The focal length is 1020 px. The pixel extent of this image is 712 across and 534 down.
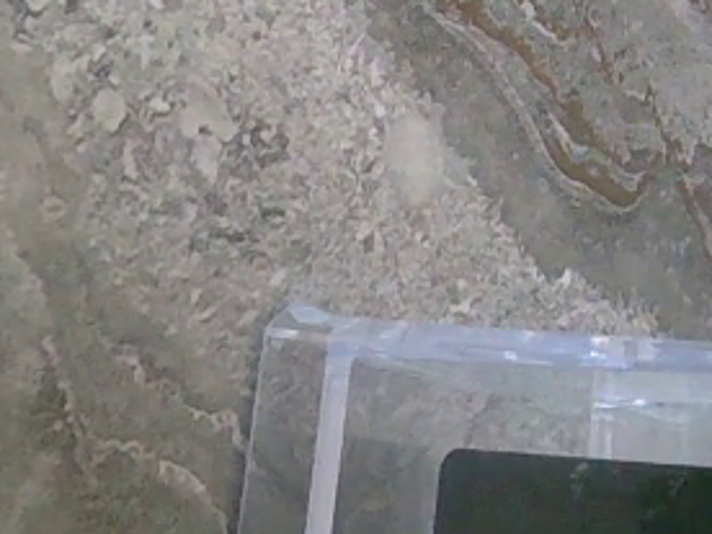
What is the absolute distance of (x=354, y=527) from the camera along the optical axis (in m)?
0.119

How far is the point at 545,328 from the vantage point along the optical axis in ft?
0.509

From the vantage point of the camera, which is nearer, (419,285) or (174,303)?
(174,303)

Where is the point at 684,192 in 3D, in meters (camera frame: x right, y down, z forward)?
(0.062, -0.014, 0.194)

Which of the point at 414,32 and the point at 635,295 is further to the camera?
the point at 635,295

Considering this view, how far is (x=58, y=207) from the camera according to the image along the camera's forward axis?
3.70 inches

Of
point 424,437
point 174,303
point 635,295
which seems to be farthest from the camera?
point 635,295

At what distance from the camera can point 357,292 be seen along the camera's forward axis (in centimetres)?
12.4

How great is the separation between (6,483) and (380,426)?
4.9cm

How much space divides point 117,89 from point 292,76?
0.083ft

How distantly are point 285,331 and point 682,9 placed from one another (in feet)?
0.405

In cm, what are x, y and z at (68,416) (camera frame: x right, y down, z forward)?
(-2.7, 1.4, 9.4)

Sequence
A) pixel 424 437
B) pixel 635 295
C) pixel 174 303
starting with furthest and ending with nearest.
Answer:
pixel 635 295
pixel 424 437
pixel 174 303

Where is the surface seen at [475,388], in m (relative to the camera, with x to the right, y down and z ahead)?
(0.016, 0.016, 0.137)

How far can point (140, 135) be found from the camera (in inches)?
4.00

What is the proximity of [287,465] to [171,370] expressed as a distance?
2.0 centimetres

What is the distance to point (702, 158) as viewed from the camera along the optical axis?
0.201 meters

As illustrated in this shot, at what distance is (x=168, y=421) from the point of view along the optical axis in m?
0.102

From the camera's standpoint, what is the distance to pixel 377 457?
0.123 meters

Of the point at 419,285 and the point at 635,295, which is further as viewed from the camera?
the point at 635,295

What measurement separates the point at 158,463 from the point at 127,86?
38 millimetres

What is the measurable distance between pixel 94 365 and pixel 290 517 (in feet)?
0.102

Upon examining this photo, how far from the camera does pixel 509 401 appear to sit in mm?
139
